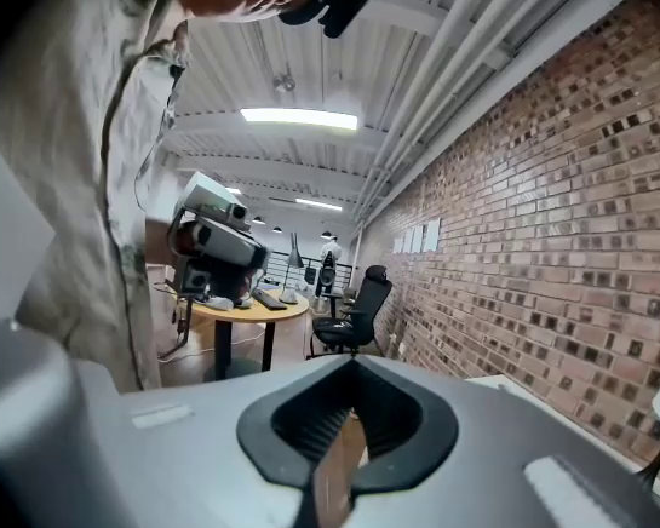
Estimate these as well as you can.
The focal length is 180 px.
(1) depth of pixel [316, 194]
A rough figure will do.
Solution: 4.5 m
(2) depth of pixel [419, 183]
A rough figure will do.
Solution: 1.9 m
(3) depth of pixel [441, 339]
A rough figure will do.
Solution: 1.0 m
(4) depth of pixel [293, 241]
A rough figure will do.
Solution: 1.4 m
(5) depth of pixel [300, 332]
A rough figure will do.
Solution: 2.4 m
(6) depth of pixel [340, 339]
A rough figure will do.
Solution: 1.5 m
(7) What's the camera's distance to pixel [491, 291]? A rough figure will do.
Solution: 0.7 m
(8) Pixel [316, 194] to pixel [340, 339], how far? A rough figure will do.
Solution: 3.9 m
